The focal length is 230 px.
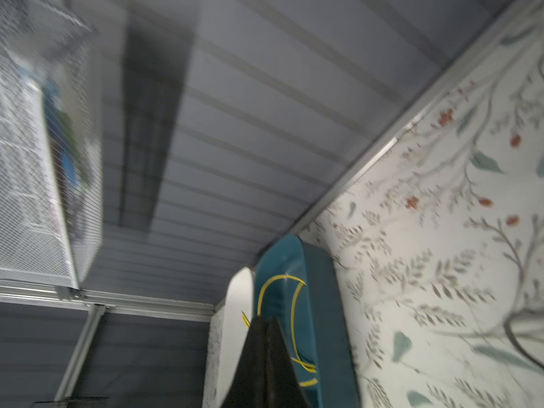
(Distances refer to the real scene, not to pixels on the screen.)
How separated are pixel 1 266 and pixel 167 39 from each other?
0.382 meters

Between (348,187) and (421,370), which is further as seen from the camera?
(348,187)

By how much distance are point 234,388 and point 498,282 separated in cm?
22.7

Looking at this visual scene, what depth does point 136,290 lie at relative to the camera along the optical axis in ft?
2.472

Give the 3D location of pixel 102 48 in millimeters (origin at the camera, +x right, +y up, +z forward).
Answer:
(-185, 160, 242)

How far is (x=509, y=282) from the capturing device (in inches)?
7.13

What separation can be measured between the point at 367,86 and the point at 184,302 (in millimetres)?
868

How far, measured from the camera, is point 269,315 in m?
0.413

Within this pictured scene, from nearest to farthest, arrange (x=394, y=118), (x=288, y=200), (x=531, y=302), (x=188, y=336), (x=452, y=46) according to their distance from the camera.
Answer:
(x=531, y=302) → (x=452, y=46) → (x=394, y=118) → (x=288, y=200) → (x=188, y=336)

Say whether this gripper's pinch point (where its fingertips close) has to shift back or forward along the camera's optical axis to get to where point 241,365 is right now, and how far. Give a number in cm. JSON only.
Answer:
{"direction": "back", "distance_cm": 2.6}

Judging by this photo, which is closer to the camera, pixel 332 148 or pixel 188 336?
pixel 332 148

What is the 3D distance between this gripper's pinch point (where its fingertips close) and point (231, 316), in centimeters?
49.0

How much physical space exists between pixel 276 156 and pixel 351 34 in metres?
0.178

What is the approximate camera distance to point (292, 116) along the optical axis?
0.321 meters

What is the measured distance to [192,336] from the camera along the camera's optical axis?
83.7 centimetres

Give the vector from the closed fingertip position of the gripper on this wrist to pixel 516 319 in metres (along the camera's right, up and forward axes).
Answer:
(0.182, -0.030, 0.078)

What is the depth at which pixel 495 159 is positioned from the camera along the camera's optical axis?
0.207 meters

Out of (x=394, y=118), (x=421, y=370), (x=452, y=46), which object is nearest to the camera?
(x=421, y=370)

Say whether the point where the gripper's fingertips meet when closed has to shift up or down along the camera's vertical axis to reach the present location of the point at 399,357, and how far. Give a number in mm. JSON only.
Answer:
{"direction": "down", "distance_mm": 97}

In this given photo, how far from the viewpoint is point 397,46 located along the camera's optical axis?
0.263 m

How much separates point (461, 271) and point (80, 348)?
921mm

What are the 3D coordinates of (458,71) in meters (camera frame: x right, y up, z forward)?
(0.207, 0.138, 0.256)

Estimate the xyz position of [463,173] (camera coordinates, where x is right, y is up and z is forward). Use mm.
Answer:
(185, 28, 226)

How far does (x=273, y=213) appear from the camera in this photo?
48.5 cm

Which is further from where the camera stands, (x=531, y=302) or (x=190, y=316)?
(x=190, y=316)

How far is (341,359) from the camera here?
0.269 metres

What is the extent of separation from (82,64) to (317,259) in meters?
0.323
